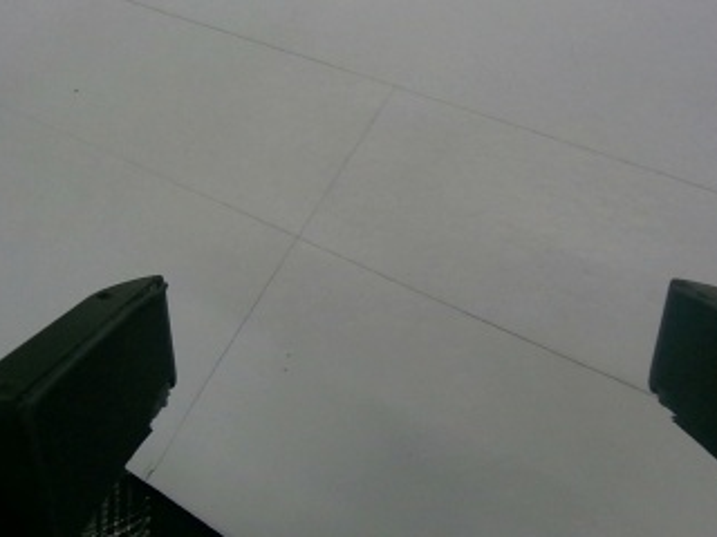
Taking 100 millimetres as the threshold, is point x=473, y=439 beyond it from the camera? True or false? true
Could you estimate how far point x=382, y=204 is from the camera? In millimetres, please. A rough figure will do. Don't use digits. two hundred twelve millimetres
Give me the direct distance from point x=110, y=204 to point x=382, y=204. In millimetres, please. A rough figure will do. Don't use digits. one hundred twenty-seven millimetres
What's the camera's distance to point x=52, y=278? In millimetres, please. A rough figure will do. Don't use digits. two hundred fourteen millimetres
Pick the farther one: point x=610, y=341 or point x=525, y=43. point x=525, y=43
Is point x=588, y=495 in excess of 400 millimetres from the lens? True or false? false
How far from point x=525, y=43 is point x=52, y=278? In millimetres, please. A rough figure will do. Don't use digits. two hundred forty-nine millimetres
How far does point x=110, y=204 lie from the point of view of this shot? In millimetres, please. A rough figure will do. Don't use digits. two hundred twenty-seven millimetres
